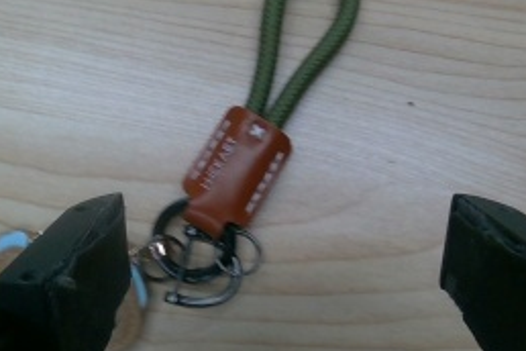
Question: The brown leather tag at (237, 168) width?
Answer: 24 millimeters

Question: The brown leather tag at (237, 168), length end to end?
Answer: 39 millimeters

